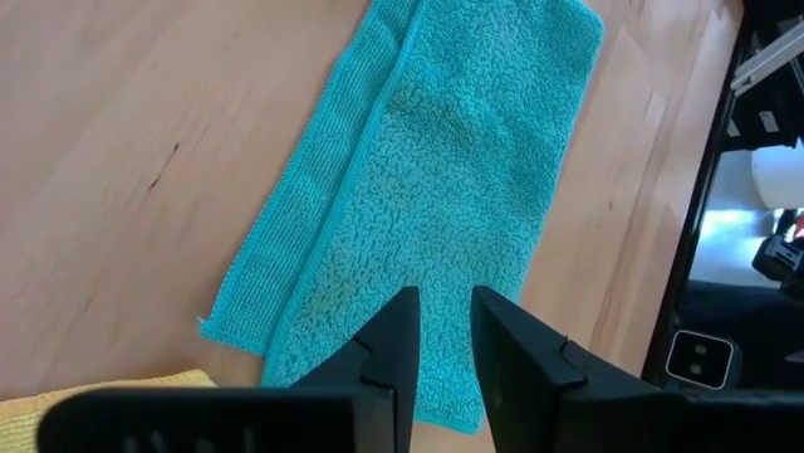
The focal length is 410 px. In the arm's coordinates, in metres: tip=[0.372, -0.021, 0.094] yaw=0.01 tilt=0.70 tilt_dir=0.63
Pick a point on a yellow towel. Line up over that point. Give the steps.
Yellow towel: at (23, 410)
Spot straight below the gripper: (309, 277)
Error right in the image ≈ -0.099 m
Error up in the image ≈ -0.040 m
Image right, in the arm's axes = (cos(yaw), sin(yaw)) = (cos(0.01), sin(0.01)) = (1.000, 0.010)
Image up, in the arm's axes = (-sin(yaw), cos(yaw)) = (-0.010, 1.000)
Move = error right × image right + error up × image up = -0.099 × (1.000, 0.010) + (-0.040) × (-0.010, 1.000) = (-0.099, -0.041) m
Target = tip + move = (0.372, -0.021) + (-0.099, -0.041) = (0.273, -0.062) m
Distance to move = √((-0.099)² + (-0.041)²) = 0.107 m
Lined up to begin with (within 0.02 m)? 0.107 ≥ 0.02, so no
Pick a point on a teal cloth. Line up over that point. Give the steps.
Teal cloth: at (408, 203)
Spot straight below the gripper: (309, 277)
Error right in the image ≈ 0.054 m
Error up in the image ≈ 0.038 m
Image right, in the arm's axes = (cos(yaw), sin(yaw)) = (cos(0.01), sin(0.01)) = (1.000, 0.010)
Image up, in the arm's axes = (-sin(yaw), cos(yaw)) = (-0.010, 1.000)
Move = error right × image right + error up × image up = 0.054 × (1.000, 0.010) + 0.038 × (-0.010, 1.000) = (0.054, 0.039) m
Target = tip + move = (0.372, -0.021) + (0.054, 0.039) = (0.426, 0.018) m
Distance to move = √(0.054² + 0.039²) = 0.067 m
Lined up to begin with (within 0.02 m)? 0.067 ≥ 0.02, so no
